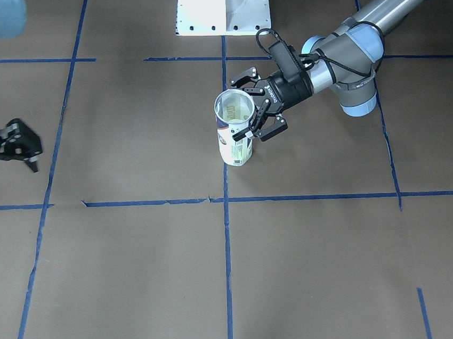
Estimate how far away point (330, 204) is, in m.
0.84
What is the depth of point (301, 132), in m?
0.92
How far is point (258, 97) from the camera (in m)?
0.71
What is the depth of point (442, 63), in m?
1.02
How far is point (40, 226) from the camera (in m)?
0.79
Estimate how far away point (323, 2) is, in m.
1.10
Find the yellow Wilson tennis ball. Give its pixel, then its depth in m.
(232, 110), 0.759 m
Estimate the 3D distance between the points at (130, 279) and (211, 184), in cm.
26.1
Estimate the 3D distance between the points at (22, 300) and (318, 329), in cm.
59.0
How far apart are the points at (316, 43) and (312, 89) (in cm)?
21.5
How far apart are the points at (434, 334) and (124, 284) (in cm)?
63.3
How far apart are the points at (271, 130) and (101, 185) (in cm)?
42.3
